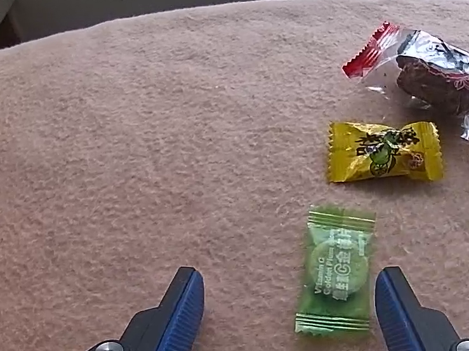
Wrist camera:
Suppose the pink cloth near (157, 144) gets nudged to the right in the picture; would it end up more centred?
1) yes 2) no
1) yes

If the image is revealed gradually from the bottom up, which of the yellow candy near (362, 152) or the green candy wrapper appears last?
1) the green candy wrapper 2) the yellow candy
2) the yellow candy

